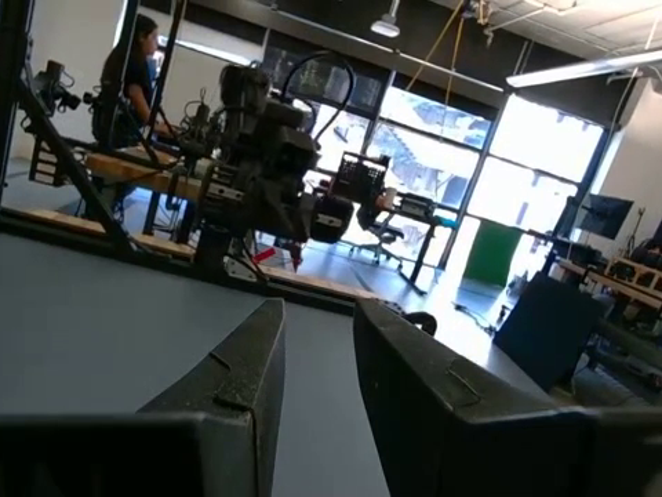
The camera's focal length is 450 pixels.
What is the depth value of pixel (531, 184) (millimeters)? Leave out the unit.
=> 5139
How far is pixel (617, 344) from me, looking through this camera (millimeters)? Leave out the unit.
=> 3498
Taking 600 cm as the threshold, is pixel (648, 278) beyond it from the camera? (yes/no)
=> no
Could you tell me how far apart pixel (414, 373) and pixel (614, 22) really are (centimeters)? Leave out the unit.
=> 525.1
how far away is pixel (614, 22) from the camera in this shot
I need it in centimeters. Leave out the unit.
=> 422.7
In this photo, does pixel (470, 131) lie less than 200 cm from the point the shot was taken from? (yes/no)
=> no
